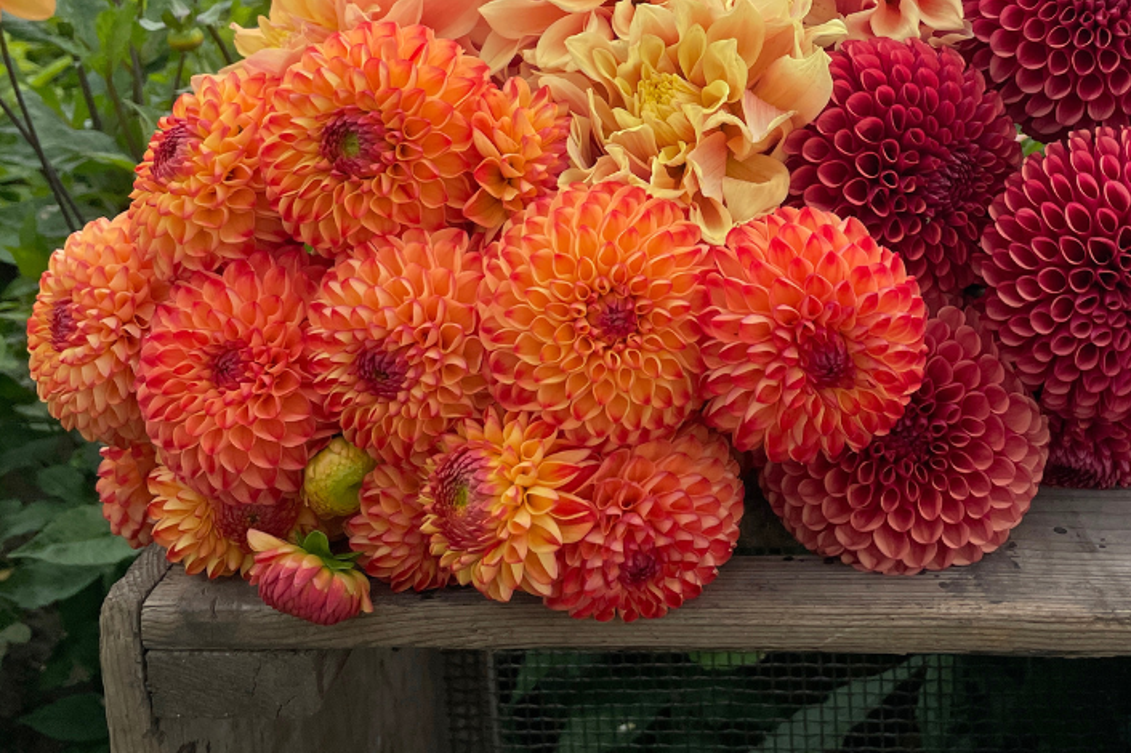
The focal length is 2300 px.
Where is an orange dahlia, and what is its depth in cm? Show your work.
Position in the image: (809, 335)
Edge pixels: (806, 460), (809, 209)
Apparent size = √((809 - 806)² + (460 - 209)²) = 251 px
Real size ≈ 7.9 cm
Depth = focal length · real size / apparent size = 2300 · 7.9 / 251 = 72.4 cm
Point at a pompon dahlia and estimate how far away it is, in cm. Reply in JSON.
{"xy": [1106, 2], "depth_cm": 77.5}
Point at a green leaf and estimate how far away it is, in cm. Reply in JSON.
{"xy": [821, 726], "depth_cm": 96.1}
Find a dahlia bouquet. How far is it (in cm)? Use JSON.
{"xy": [716, 221], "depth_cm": 75.8}
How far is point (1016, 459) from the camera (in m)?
0.76
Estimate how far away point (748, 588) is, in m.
0.76
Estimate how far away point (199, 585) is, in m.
0.79
